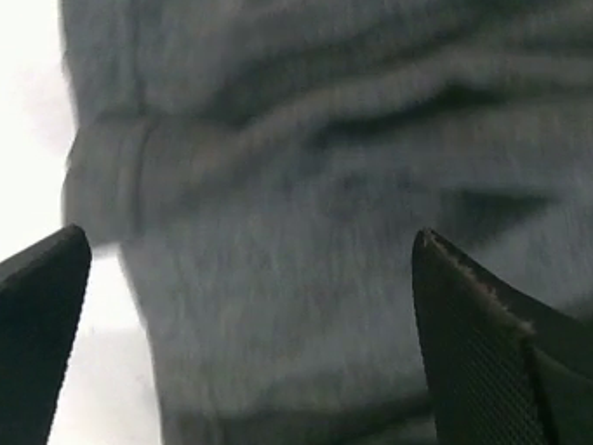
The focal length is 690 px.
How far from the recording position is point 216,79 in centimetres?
18.7

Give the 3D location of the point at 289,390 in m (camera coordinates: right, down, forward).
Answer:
(-0.002, 0.053, 0.223)

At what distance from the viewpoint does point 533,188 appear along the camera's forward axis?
0.182m

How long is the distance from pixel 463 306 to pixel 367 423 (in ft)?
0.416

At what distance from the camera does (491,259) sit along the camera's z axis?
7.62 inches

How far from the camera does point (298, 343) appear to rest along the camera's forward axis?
0.213 metres

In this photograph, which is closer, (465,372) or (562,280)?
(465,372)

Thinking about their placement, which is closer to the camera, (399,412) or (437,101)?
(437,101)

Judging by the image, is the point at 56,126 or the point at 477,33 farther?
the point at 56,126

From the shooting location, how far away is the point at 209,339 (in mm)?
217

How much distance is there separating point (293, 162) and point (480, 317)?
9.6cm

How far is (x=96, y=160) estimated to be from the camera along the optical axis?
195 millimetres

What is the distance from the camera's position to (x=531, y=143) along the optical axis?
178mm

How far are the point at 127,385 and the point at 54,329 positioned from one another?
5.73 inches

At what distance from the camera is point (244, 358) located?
0.713ft

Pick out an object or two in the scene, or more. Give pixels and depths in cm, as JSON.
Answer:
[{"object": "grey cloth", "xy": [413, 139], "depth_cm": 18.4}]

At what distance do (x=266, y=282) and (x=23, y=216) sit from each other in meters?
0.089

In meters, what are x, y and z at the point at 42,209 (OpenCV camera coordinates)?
(-0.085, -0.004, 0.227)
